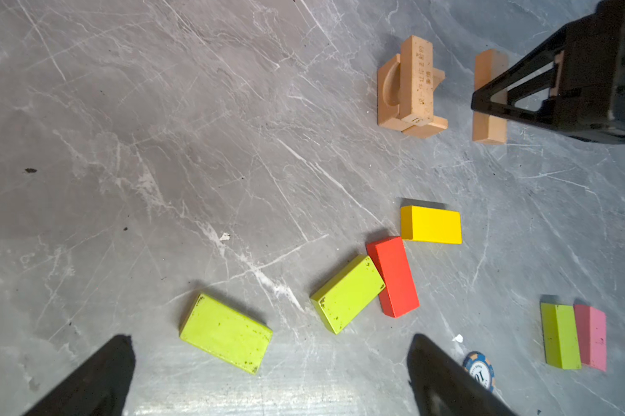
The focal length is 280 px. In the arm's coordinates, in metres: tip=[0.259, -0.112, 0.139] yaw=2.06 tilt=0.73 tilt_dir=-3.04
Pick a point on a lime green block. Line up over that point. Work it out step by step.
Lime green block: pixel (217, 329)
Where the gripper would land: (216, 300)
Error right in the picture ≈ 0.002 m
Error up in the picture ≈ -0.018 m
Picture right, in the arm's axes = (cos(yaw), sin(yaw)) = (cos(2.06), sin(2.06)) = (-0.470, 0.883)
Picture up, in the arm's axes = (-sin(yaw), cos(yaw)) = (-0.883, -0.470)
Move = error right * picture right + error up * picture up = 0.002 * (-0.470, 0.883) + (-0.018) * (-0.883, -0.470) = (0.015, 0.010) m
New position = tip + move = (0.259, -0.112) + (0.015, 0.010) = (0.274, -0.102) m
Length of the move = sqrt(0.015^2 + 0.010^2) = 0.018 m
Lined up before the move (within 0.02 m)? 0.018 < 0.02, so yes
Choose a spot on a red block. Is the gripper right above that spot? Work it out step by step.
Red block: pixel (386, 251)
Where the gripper would land: (216, 300)
Error right in the picture ≈ 0.147 m
Error up in the picture ≈ 0.031 m
Picture right, in the arm's axes = (cos(yaw), sin(yaw)) = (cos(2.06), sin(2.06)) = (-0.470, 0.883)
Picture up, in the arm's axes = (-sin(yaw), cos(yaw)) = (-0.883, -0.470)
Move = error right * picture right + error up * picture up = 0.147 * (-0.470, 0.883) + 0.031 * (-0.883, -0.470) = (-0.096, 0.115) m
New position = tip + move = (0.259, -0.112) + (-0.096, 0.115) = (0.163, 0.003) m
Length of the move = sqrt((-0.096)^2 + 0.115^2) = 0.150 m
Lined up (within 0.02 m)? 0.150 >= 0.02, so no
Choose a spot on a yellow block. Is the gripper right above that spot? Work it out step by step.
Yellow block: pixel (428, 224)
Where the gripper would land: (216, 300)
Error right in the picture ≈ 0.197 m
Error up in the picture ≈ 0.054 m
Picture right, in the arm's axes = (cos(yaw), sin(yaw)) = (cos(2.06), sin(2.06)) = (-0.470, 0.883)
Picture up, in the arm's axes = (-sin(yaw), cos(yaw)) = (-0.883, -0.470)
Move = error right * picture right + error up * picture up = 0.197 * (-0.470, 0.883) + 0.054 * (-0.883, -0.470) = (-0.140, 0.149) m
New position = tip + move = (0.259, -0.112) + (-0.140, 0.149) = (0.119, 0.037) m
Length of the move = sqrt((-0.140)^2 + 0.149^2) = 0.204 m
Lined up (within 0.02 m)? 0.204 >= 0.02, so no
